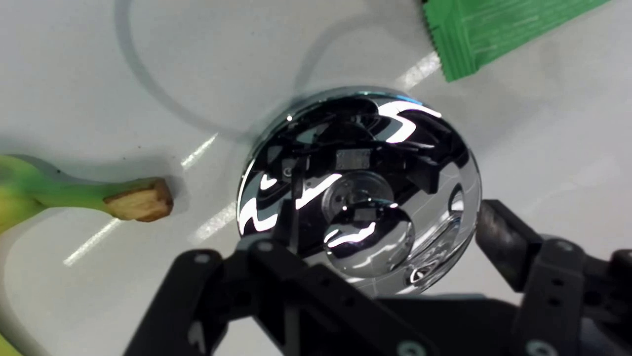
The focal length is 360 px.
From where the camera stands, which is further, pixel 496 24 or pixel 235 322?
pixel 235 322

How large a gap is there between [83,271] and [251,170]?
0.120 m

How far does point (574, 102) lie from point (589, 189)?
0.054 m

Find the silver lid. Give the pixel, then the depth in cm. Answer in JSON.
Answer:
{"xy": [357, 193], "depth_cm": 18.5}

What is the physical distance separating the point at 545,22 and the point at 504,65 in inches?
0.96

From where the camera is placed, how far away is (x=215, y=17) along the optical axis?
0.533 feet

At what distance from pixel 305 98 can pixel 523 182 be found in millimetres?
129

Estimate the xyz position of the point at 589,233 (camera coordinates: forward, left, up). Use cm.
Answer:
(21.4, -16.0, -3.2)

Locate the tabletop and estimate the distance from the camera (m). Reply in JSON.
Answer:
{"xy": [547, 148], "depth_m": 0.193}

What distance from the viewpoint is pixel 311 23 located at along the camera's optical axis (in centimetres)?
16.5

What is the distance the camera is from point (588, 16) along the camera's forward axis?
16.9cm

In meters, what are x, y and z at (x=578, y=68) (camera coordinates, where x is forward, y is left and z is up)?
(0.178, -0.128, 0.054)

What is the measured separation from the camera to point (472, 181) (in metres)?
0.187

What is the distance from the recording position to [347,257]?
0.622 ft

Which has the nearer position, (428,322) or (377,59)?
(428,322)

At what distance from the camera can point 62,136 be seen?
17.9 cm

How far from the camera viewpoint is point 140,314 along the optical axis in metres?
0.225

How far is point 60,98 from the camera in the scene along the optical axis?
17.2 cm

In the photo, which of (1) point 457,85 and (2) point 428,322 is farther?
(1) point 457,85

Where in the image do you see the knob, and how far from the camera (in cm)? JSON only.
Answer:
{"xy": [370, 242], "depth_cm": 18.9}
